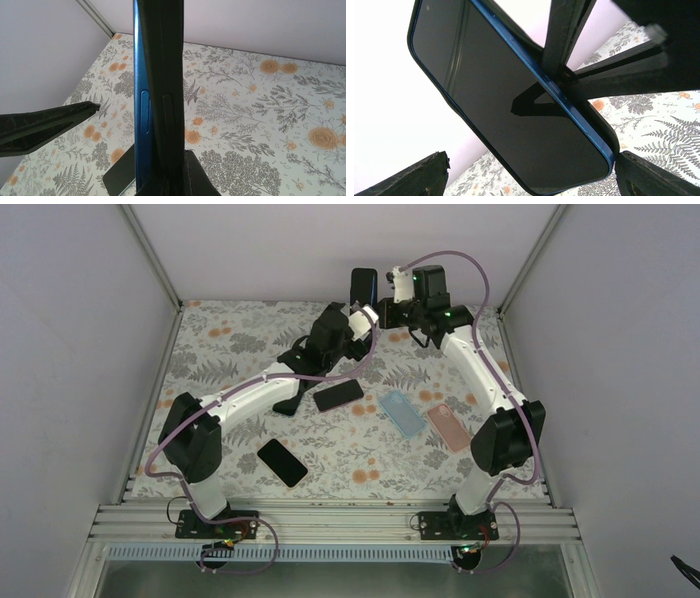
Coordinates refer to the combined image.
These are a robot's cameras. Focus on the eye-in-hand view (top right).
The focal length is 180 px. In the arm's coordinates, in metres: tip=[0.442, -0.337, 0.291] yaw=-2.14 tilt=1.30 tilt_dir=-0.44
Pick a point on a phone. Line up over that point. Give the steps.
Phone: pixel (516, 101)
Going straight down, the gripper lands at: (552, 183)
Error right in the picture: about 0.000 m
Error up in the picture: about 0.028 m
Picture right, in the arm's axes = (cos(yaw), sin(yaw)) = (cos(-2.14), sin(-2.14)) = (-0.539, -0.842)
Picture up, in the arm's axes = (-sin(yaw), cos(yaw)) = (0.842, -0.539)
Move = error right * picture right + error up * picture up = 0.000 * (-0.539, -0.842) + 0.028 * (0.842, -0.539) = (0.024, -0.015) m
New position = tip + move = (0.442, -0.337) + (0.024, -0.015) = (0.466, -0.352) m
Distance to move = sqrt(0.024^2 + (-0.015)^2) = 0.028 m
Lined up before the move (within 0.02 m)? 0.028 >= 0.02, so no
